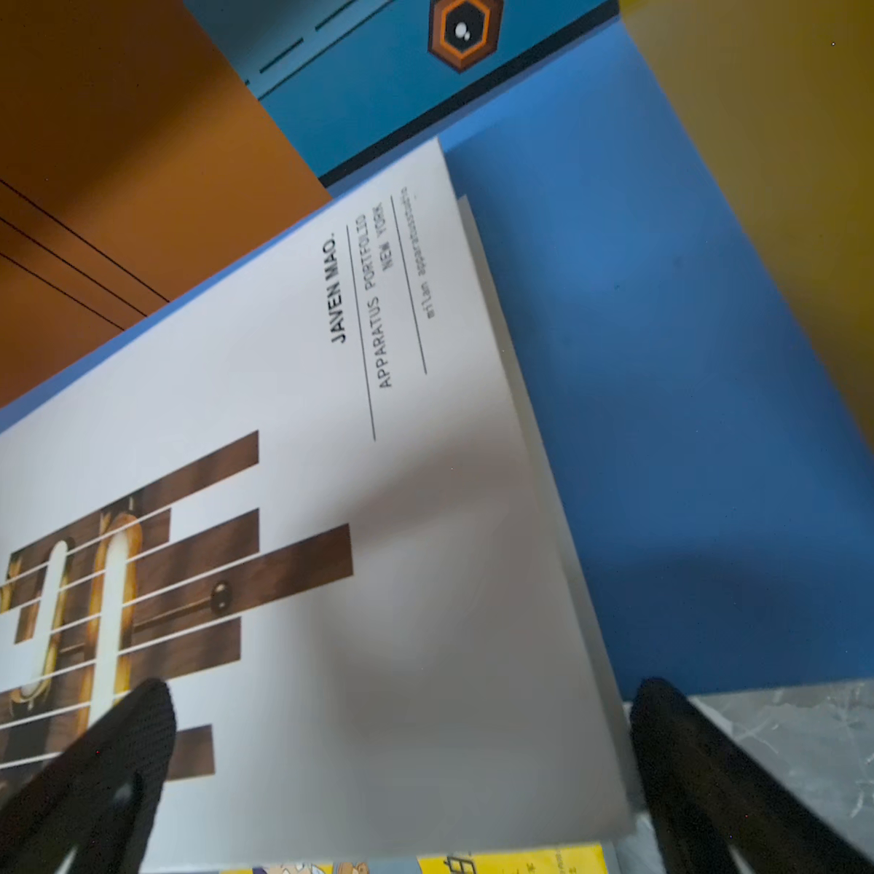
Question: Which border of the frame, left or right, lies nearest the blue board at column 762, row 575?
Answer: right

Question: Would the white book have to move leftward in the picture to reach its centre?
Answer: no

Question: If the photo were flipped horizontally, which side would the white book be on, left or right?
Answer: right

